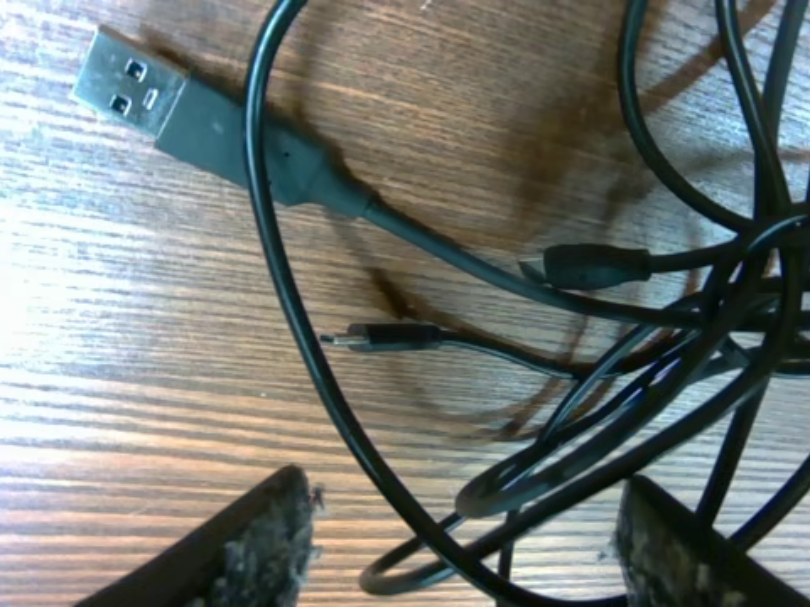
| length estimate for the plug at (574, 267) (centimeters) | 3.1 |
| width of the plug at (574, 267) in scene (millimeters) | 11 |
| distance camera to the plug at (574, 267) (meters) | 0.128 |
